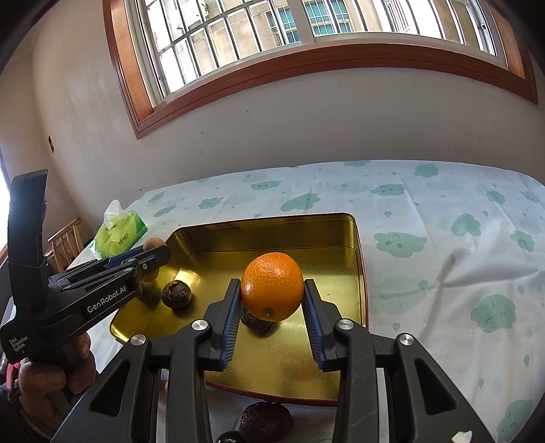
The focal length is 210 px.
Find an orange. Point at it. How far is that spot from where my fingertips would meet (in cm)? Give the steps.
Where the fingertips would meet: pixel (273, 289), depth ≈ 12.9 cm
Orange: pixel (271, 285), depth ≈ 10.3 cm
Forward = object depth - fingertip depth = 10.3 - 12.9 = -2.6 cm
Right of the fingertips ≈ -0.1 cm
Down from the fingertips ≈ -1.0 cm
Straight-line distance = √(forward² + right² + down²) = √((-2.6)² + (-0.1)² + (-1.0)²) = 2.8 cm
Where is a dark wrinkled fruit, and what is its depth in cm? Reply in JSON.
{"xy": [176, 292], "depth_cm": 21.6}
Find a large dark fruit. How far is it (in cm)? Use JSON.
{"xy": [258, 325], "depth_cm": 17.6}
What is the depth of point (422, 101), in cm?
34.3
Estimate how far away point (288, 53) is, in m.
0.391
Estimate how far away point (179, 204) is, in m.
0.487
